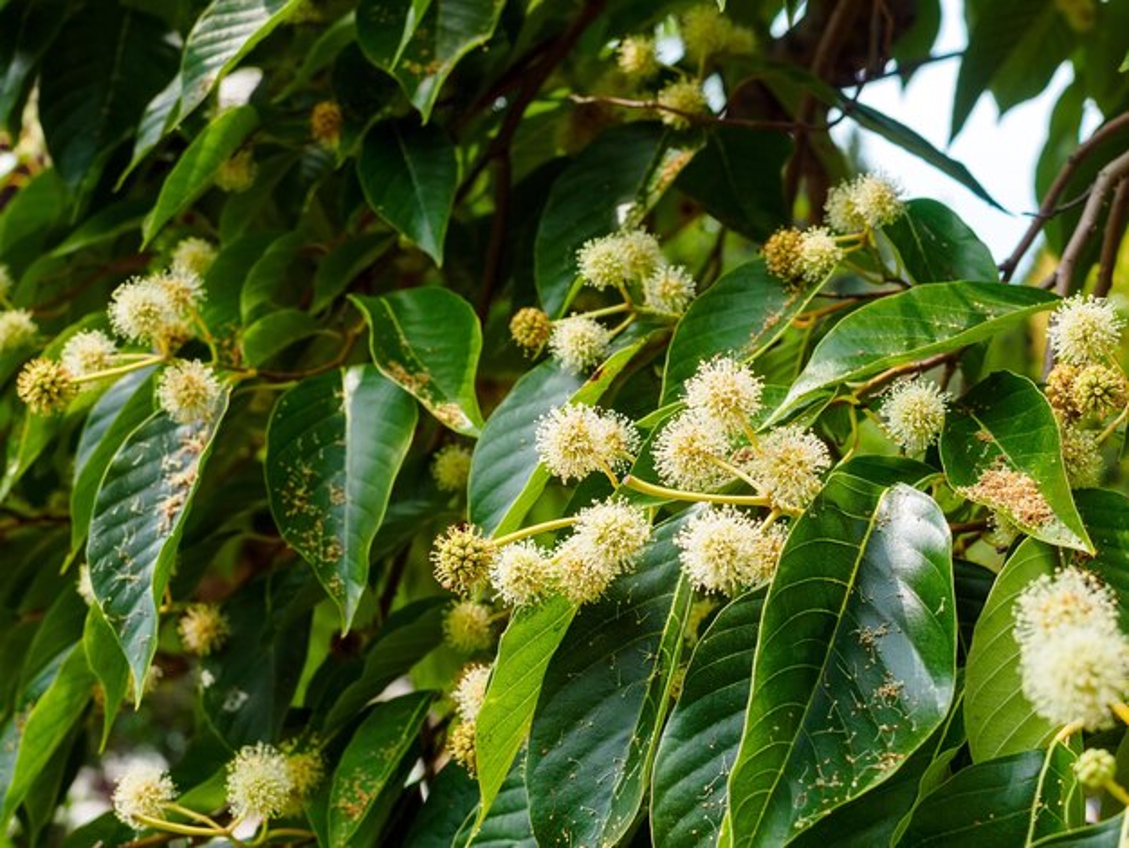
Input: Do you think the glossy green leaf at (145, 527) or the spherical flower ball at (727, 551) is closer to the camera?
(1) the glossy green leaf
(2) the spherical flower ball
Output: 2
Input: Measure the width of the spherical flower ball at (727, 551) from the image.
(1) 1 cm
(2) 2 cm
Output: 2
